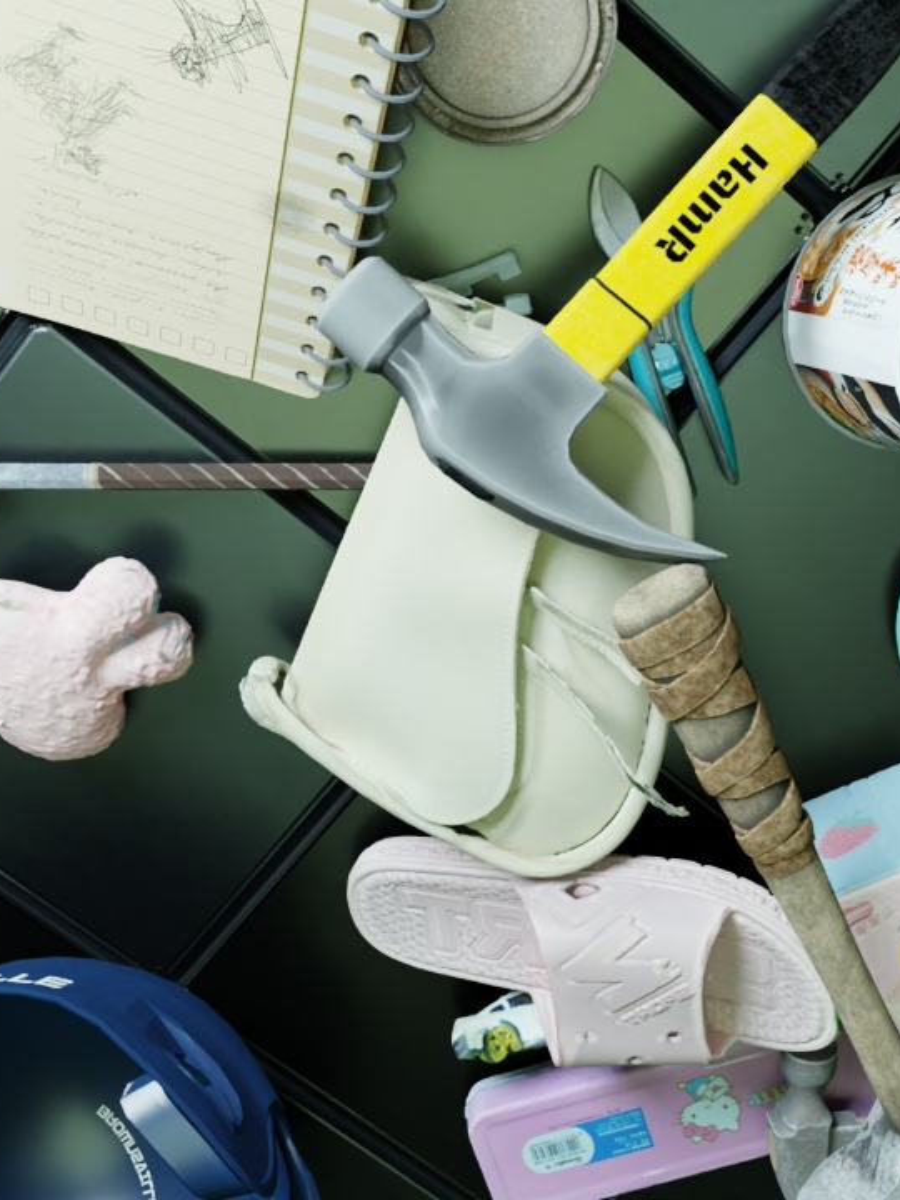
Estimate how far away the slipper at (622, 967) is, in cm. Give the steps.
Edges: (364, 939), (822, 980)
Actual span across the line of sight ≈ 20.8 cm
Span in the image = sqrt((822 - 364)^2 + (980 - 939)^2) = 460 px
Focal length ≈ 1530 px
Distance = focal length * actual span / span in the image = 1530 * 20.8 / 460 = 69.2 cm
